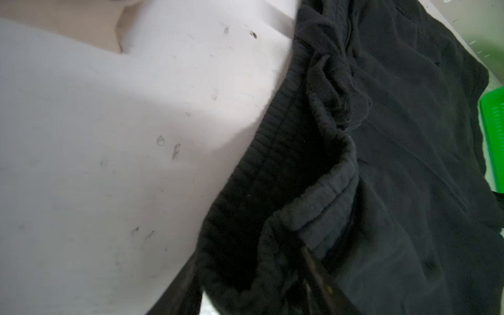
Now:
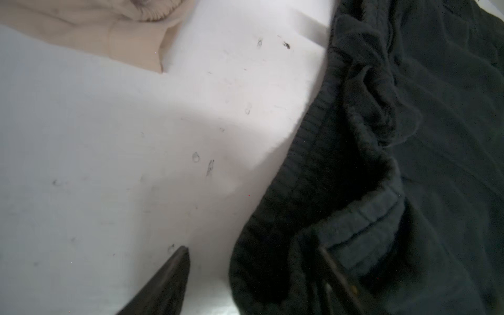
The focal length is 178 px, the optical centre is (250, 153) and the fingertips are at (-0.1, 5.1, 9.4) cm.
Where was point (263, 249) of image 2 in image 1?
[230, 225]
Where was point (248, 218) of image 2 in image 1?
[216, 197]
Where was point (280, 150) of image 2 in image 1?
[246, 133]
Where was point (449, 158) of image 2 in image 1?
[397, 142]
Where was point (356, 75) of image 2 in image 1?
[316, 64]
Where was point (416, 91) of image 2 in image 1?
[370, 82]
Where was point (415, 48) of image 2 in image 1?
[371, 45]
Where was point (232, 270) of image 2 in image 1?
[199, 247]
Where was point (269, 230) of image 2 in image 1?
[238, 208]
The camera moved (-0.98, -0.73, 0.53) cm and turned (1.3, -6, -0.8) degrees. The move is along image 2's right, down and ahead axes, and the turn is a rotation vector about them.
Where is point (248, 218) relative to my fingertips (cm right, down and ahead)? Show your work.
Match in image 1: (216, 197)
Lens distortion: small, but non-square pixels can throw off triangulation
Depth by eye ≈ 11.3 cm
Right of the camera ≈ -0.1 cm
Down from the camera ≈ 3.8 cm
From the fingertips = (right, down, depth) - fingertips = (-0.1, 3.8, 11.3) - (-0.1, 5.1, 9.4) = (0.0, -1.3, 1.9) cm
Between the fingers? no
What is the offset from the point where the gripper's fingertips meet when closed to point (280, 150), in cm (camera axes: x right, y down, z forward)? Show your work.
Match in image 1: (246, 133)
Lens distortion: small
With the camera's turn undone = (246, 133) rotated by (-1.3, 6, 0.8) degrees = (265, 137)
Disparity in x = 265 - 280 = -15 px
Pixels from centre = 265 - 250 = 15 px
Depth = (focal length × move right - pixels from centre × move ahead) / disparity = (178 × (-0.98) - 15 × 0.53) / (-15) = (-174.44 - 7.95) / (-15) = -182.39 / (-15) = 12.2 cm
Right of the camera = (x - centre x) × depth / focal length = (280 - 250) × 12.2 / 178 = 2.1 cm
Down from the camera = (y - centre y) × depth / focal length = (150 - 153) × 12.2 / 178 = -0.2 cm
From the fingertips = (right, down, depth) - fingertips = (2.1, -0.2, 12.2) - (-0.1, 5.1, 9.4) = (2.2, -5.3, 2.8) cm
Between the fingers? no
